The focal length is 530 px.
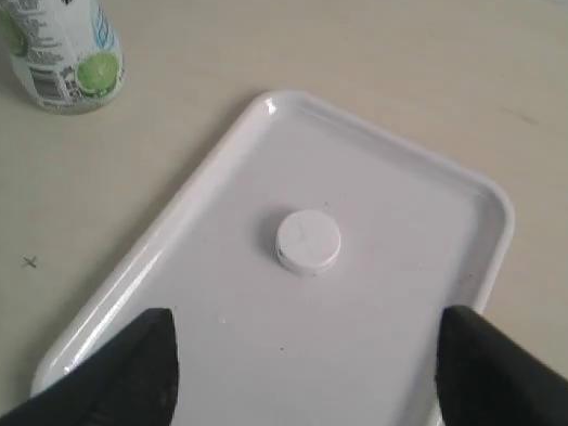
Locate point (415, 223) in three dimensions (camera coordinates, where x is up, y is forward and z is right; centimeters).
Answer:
(-0.7, 34.6, 8.6)

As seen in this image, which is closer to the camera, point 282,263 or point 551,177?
point 282,263

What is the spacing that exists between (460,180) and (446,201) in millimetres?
18

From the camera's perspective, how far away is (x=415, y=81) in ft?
1.33

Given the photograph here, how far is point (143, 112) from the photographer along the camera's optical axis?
0.38 m

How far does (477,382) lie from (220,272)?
0.24 metres

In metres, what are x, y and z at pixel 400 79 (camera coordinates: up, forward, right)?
(0.103, 0.406, 0.090)

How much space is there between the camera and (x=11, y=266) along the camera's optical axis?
0.33m

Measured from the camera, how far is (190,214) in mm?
342

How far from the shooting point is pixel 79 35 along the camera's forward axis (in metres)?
0.33

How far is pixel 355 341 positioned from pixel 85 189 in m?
0.20

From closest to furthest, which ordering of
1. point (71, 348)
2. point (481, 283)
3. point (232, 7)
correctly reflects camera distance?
point (71, 348) < point (481, 283) < point (232, 7)

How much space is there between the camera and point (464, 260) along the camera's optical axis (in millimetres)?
334

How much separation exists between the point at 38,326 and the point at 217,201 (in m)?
0.12

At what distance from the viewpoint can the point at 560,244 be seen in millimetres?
342

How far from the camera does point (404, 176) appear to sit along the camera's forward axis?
0.36 m

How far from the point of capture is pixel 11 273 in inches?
12.73

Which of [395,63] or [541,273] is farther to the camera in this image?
[395,63]

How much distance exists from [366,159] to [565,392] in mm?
294

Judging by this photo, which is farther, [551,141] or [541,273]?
[551,141]

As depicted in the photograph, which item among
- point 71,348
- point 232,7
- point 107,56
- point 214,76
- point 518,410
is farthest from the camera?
point 232,7

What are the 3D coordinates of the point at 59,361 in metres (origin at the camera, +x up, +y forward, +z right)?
(-0.079, 0.294, -0.120)

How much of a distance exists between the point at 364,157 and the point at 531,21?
0.21 meters
